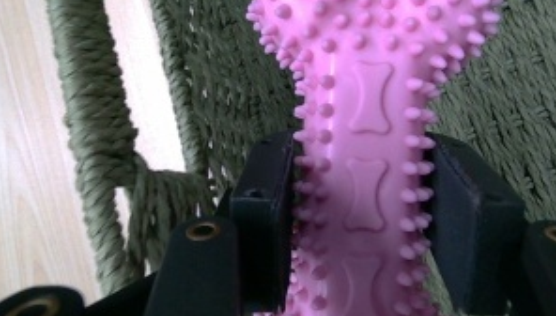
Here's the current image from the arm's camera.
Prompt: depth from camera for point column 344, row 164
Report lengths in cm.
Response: 7.5 cm.

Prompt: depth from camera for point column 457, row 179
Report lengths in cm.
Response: 7.3 cm.

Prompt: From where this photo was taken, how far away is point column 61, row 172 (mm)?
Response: 262 mm.

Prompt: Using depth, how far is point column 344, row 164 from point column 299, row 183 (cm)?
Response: 1.0 cm.

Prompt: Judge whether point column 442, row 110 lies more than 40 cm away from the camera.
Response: No.

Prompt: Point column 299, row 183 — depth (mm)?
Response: 80 mm.

